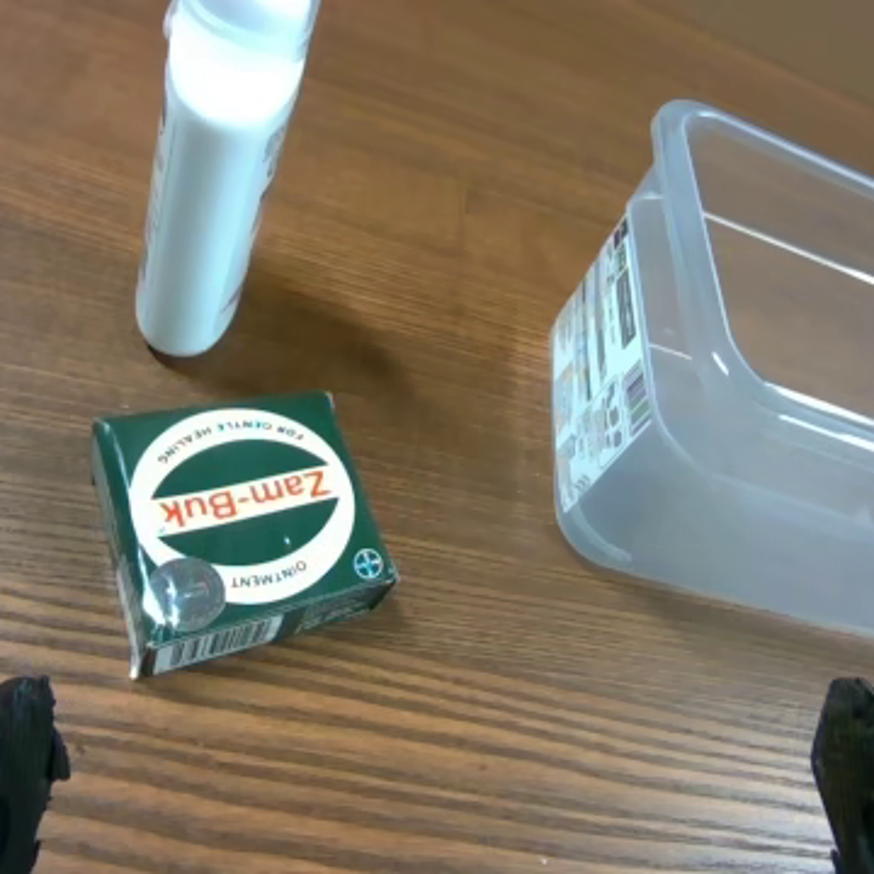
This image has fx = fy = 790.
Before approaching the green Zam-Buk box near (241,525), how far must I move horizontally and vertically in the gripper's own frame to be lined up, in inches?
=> It's 1.9 in to the left and 1.2 in down in the gripper's frame.
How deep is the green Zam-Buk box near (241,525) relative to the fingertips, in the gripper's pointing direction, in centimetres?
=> Approximately 9.1 cm.
